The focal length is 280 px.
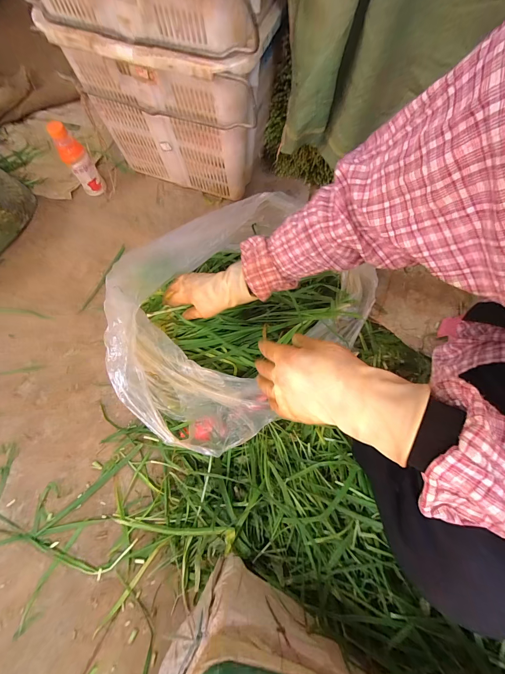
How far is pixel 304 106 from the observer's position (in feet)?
1.88

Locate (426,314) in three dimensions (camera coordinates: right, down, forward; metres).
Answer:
(0.456, -0.060, 0.730)

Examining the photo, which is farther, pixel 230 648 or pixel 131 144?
pixel 131 144

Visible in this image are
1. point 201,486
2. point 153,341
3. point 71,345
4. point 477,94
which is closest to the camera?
point 477,94

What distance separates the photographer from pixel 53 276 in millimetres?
772

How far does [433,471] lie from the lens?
0.20 metres

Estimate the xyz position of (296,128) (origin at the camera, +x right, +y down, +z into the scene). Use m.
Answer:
(0.096, -0.459, 0.614)

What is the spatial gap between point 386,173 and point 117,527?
0.76 m

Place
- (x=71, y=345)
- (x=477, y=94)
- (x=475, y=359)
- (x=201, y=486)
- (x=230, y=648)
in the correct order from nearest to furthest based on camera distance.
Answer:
(x=477, y=94) < (x=475, y=359) < (x=230, y=648) < (x=201, y=486) < (x=71, y=345)

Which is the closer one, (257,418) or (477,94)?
(477,94)

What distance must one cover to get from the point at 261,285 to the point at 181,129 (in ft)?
1.66

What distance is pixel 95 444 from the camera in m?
0.64

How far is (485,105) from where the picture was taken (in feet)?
0.54

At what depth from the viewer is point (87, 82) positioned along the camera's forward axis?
2.058 feet

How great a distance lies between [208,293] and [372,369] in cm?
30.6

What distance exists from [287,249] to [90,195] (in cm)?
76.9

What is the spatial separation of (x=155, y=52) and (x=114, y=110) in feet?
0.76

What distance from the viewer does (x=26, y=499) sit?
0.60 meters

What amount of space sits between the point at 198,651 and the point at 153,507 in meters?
0.26

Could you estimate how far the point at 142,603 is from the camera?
550 millimetres

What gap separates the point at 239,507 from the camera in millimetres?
548

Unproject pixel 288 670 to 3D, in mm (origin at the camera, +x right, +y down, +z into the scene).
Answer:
(44, 409, 342)

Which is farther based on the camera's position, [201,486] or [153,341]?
[201,486]
